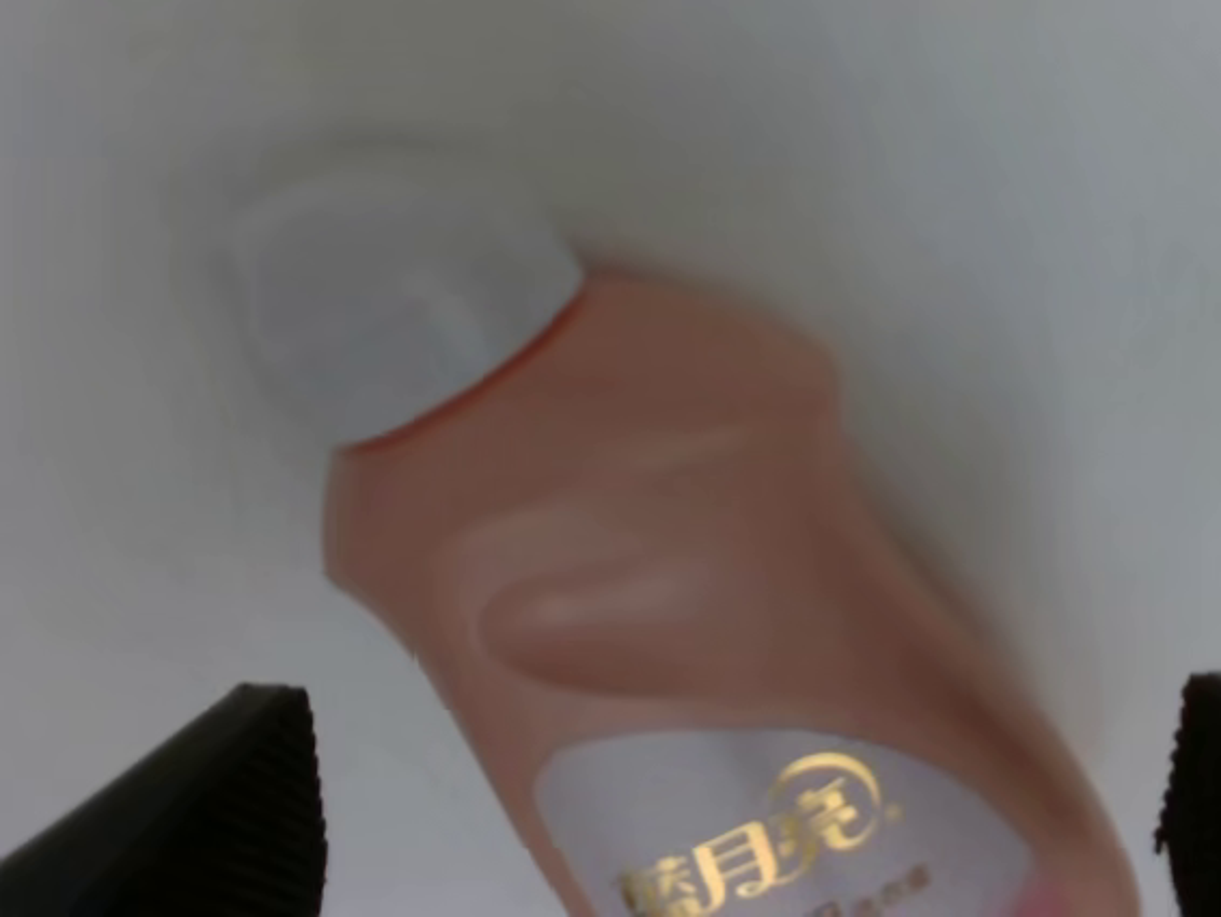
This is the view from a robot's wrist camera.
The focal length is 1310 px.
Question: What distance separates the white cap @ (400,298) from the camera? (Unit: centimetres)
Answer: 11.8 centimetres

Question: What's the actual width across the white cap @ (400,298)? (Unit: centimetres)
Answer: 2.4 centimetres

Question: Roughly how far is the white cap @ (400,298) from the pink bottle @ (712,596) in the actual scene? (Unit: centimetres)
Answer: 4.0 centimetres

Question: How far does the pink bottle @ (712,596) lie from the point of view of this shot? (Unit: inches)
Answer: 4.8 inches

